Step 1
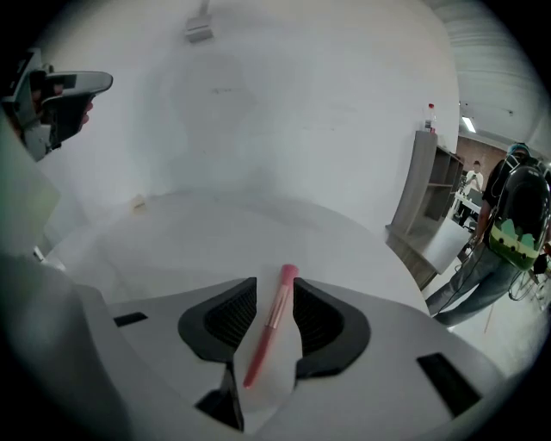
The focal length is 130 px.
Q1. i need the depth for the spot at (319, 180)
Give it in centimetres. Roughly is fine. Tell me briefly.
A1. Close to 49 centimeters.

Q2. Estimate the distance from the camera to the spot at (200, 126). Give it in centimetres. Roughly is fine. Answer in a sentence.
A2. Its depth is about 33 centimeters.

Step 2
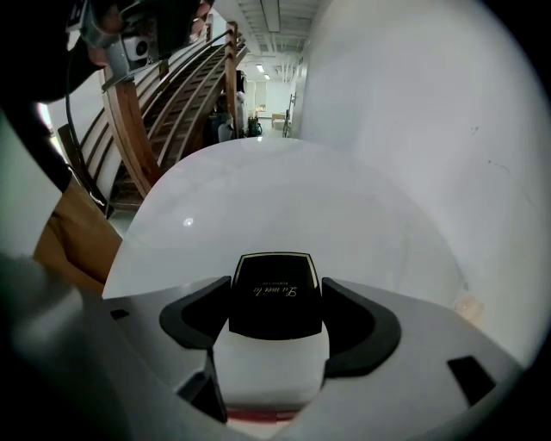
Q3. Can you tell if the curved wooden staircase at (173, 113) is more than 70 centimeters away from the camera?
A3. yep

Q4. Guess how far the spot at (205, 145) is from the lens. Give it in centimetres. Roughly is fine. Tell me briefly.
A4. Somewhere near 162 centimeters.

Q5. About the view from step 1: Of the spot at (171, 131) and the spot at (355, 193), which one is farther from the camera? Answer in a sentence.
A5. The spot at (355, 193) is farther.

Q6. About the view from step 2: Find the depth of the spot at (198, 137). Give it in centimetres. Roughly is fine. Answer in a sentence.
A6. The camera is 139 centimeters from the spot at (198, 137).

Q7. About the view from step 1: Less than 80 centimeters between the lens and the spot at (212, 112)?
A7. yep

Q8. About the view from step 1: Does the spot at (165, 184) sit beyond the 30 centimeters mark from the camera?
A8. yep

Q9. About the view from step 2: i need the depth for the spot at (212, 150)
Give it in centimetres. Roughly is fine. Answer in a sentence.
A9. It's roughly 34 centimeters from the lens.

